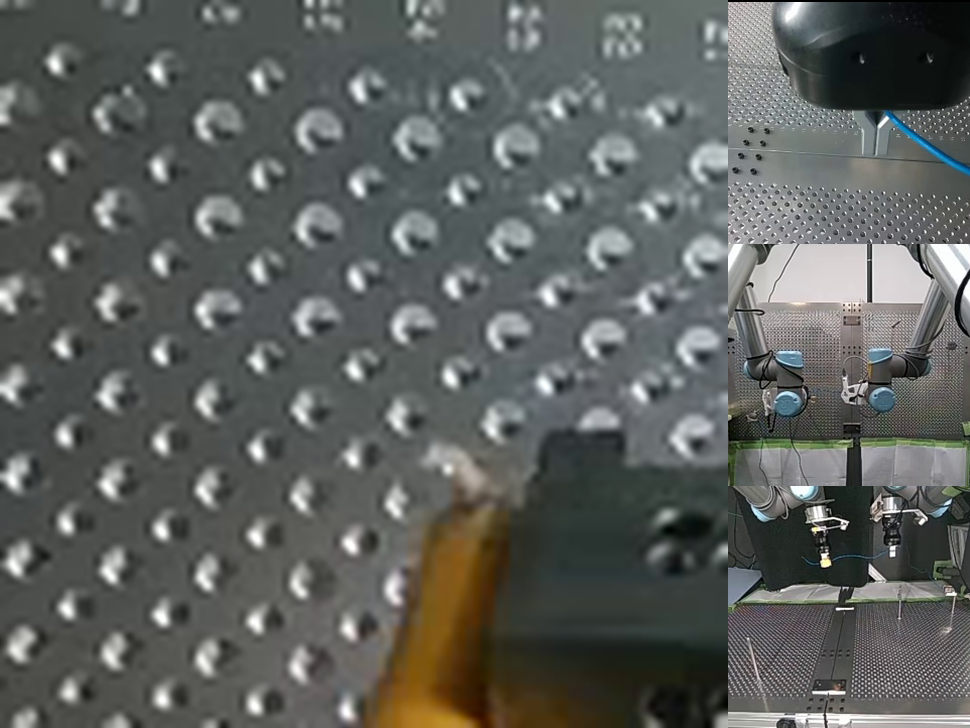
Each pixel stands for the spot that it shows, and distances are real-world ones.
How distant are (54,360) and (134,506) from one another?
0.117 ft

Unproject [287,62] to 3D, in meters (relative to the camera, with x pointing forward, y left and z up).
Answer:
(0.451, 0.015, 0.061)

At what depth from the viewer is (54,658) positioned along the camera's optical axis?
50.7 cm

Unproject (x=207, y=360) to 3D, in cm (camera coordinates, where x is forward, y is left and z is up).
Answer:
(47.6, 3.2, 0.1)

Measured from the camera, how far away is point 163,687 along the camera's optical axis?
19.91 inches

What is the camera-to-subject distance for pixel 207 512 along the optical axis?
0.49 m

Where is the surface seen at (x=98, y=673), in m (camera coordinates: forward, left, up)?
(0.506, 0.056, -0.067)

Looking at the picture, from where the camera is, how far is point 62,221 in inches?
18.58

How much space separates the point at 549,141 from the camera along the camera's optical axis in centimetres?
44.6

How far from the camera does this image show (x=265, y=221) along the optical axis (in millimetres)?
463

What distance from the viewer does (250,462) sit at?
48.2 cm

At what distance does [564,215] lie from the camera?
45.1 cm

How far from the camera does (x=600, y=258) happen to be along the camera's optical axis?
0.45 m
